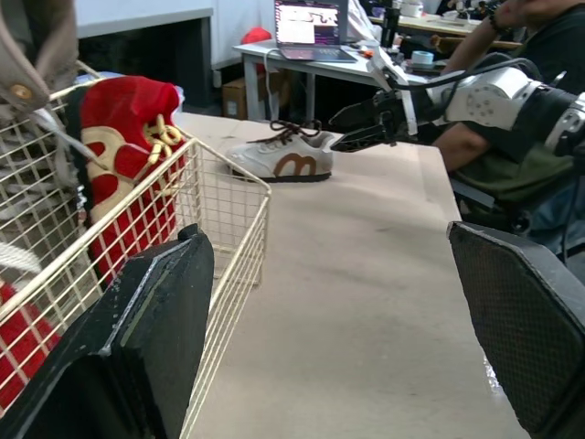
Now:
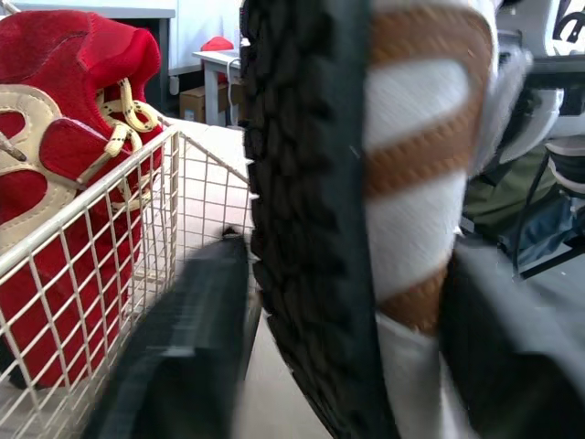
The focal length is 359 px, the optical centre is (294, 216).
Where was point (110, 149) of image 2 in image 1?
[150, 160]
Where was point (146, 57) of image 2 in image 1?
[170, 100]
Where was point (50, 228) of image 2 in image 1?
[122, 205]
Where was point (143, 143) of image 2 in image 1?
[172, 152]
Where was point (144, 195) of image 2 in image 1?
[174, 185]
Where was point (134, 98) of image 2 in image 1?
[166, 123]
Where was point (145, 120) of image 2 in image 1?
[173, 137]
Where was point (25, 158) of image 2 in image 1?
[106, 168]
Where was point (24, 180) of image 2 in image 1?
[106, 179]
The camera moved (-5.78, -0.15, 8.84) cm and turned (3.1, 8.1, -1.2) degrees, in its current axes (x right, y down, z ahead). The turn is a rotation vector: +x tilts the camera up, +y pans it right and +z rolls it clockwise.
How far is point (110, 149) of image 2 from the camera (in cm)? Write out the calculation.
Same point in image 1: (150, 160)
Lens distortion: small
Corrected for the turn = (150, 160) rotated by (-3.1, -8.1, 1.2) degrees = (90, 173)
Disparity in y = 173 − 149 = 24 px
Pixels from centre = 173 − 216 = -43 px
Depth = (focal length × move down − pixels from centre × move ahead) ÷ disparity = (359 × (-0.15) − (-43) × 8.84) ÷ 24 = (-53.85 − (-380.12)) ÷ 24 = 326.27 ÷ 24 = 13.6 cm
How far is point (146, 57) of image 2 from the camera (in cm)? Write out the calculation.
Same point in image 1: (170, 100)
Lens distortion: small
Corrected for the turn = (170, 100) rotated by (-3.1, -8.1, 1.2) degrees = (115, 112)
Disparity in y = 112 − 57 = 55 px
Pixels from centre = 112 − 216 = -104 px
Depth = (focal length × move down − pixels from centre × move ahead) ÷ disparity = (359 × (-0.15) − (-104) × 8.84) ÷ 55 = (-53.85 − (-919.36)) ÷ 55 = 865.51 ÷ 55 = 15.7 cm
